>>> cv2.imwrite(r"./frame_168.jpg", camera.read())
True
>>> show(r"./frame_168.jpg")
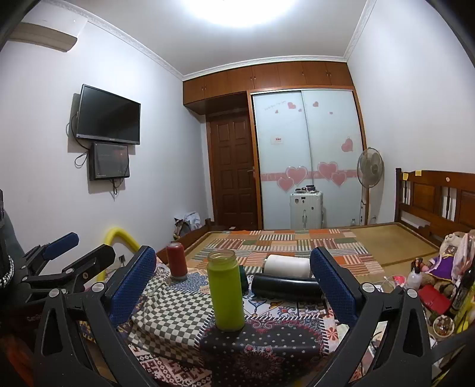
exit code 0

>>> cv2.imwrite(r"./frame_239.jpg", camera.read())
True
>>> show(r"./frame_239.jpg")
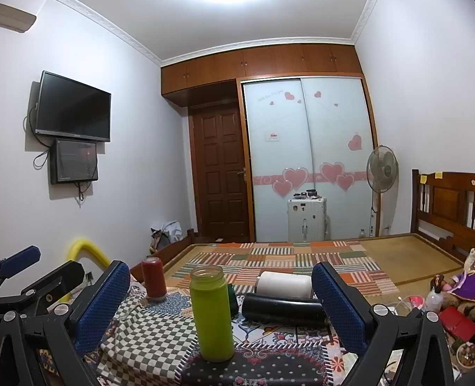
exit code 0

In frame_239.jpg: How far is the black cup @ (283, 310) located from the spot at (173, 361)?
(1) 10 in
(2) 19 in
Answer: 1
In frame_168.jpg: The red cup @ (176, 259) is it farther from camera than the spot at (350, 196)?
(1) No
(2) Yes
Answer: 1
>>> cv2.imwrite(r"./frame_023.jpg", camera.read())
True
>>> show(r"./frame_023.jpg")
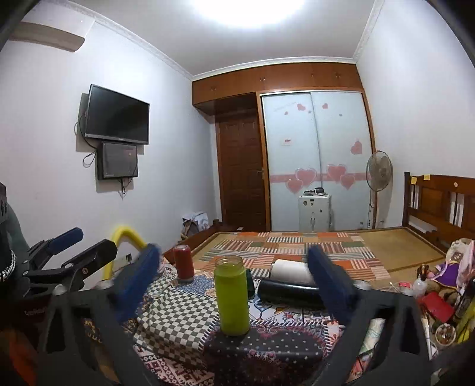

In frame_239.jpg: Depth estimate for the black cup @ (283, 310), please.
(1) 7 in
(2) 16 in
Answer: 2
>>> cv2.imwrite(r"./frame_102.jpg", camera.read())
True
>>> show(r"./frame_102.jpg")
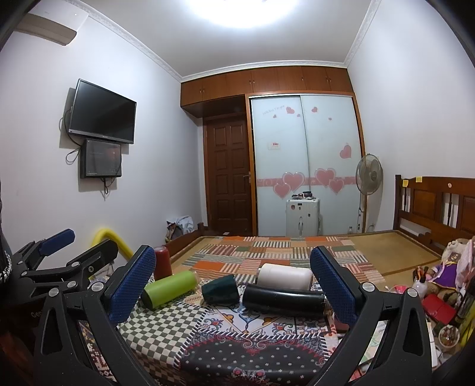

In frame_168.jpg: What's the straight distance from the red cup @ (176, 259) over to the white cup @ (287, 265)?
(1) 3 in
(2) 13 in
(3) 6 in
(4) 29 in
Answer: 2
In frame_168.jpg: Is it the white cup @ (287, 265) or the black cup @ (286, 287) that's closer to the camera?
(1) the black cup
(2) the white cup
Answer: 1
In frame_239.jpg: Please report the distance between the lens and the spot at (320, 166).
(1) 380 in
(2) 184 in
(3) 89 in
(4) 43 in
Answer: 3
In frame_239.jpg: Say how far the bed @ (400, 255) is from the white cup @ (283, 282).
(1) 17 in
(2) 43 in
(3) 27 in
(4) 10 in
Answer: 2
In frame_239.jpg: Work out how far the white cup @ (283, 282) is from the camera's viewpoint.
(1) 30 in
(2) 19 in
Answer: 2
